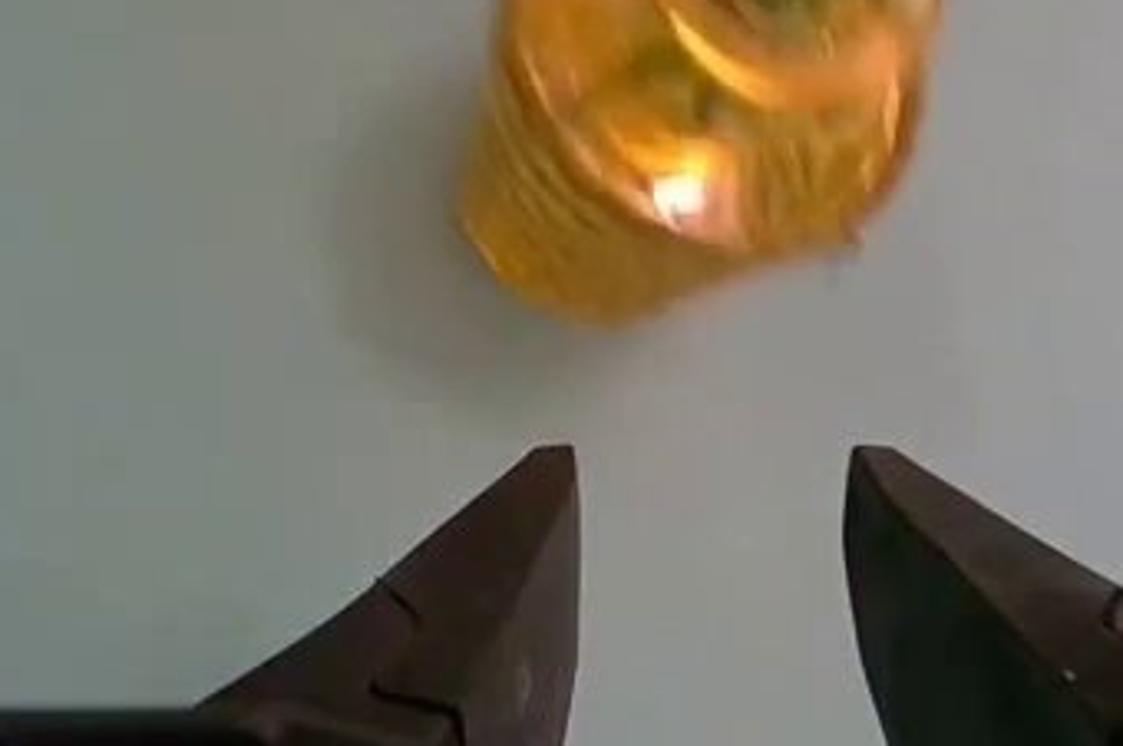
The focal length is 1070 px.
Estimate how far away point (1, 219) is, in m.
0.203
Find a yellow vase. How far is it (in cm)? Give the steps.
Position in the image: (701, 117)
Edges: (495, 33), (917, 115)
Size in pixels = sqrt((917 - 495)**2 + (115 - 33)**2) = 430 px
True size ~ 6.3 cm
Depth = focal length * true size / size in pixels = 1070 * 6.3 / 430 = 15.7 cm
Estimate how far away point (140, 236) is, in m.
0.210
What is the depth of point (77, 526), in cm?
19.4
